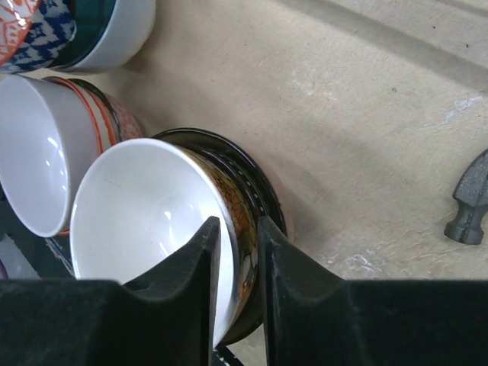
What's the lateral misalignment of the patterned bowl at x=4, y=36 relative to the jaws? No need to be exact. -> 174 millimetres left.
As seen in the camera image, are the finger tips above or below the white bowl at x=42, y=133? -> Below.
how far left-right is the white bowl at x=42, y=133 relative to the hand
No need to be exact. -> 153 millimetres left.
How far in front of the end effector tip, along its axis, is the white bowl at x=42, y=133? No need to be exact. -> Approximately 110 millimetres.
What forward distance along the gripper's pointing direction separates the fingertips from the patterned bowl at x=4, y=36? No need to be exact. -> Approximately 156 millimetres.
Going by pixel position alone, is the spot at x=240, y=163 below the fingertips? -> No.
